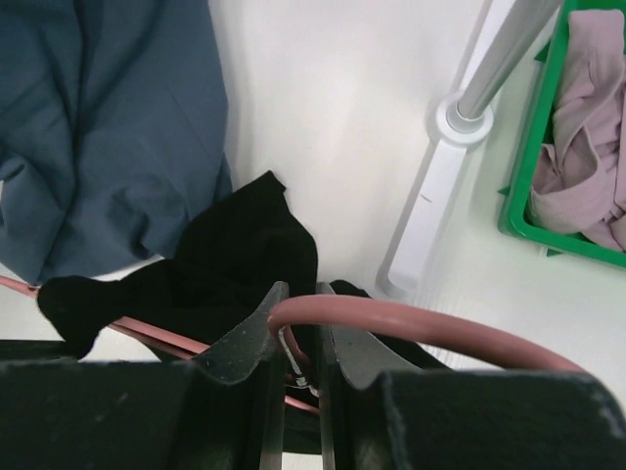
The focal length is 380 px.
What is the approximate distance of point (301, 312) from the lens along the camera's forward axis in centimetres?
8.5

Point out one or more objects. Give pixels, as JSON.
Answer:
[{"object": "salmon-pink wire hanger", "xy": [421, 319]}]

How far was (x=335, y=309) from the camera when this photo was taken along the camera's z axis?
79 mm

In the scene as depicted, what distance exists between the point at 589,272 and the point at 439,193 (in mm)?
165

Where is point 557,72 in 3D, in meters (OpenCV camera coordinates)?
(0.216, -0.146, 0.336)

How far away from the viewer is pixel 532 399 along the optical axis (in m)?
0.032

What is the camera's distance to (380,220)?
1.264 ft

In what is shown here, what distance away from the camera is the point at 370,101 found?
404mm

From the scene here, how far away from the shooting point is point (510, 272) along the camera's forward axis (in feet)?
1.220

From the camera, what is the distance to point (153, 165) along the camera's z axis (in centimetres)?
36.0

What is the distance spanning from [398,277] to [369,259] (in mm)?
37

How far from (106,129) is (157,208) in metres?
0.092

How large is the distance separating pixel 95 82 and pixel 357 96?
263 millimetres

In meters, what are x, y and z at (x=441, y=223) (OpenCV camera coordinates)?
(0.128, -0.015, 0.382)

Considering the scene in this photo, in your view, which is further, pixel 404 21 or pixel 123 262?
pixel 404 21

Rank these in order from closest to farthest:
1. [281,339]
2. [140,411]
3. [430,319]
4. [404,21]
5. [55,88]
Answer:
1. [140,411]
2. [430,319]
3. [281,339]
4. [55,88]
5. [404,21]

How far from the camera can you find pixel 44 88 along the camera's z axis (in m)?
0.336

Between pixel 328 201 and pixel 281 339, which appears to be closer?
pixel 281 339
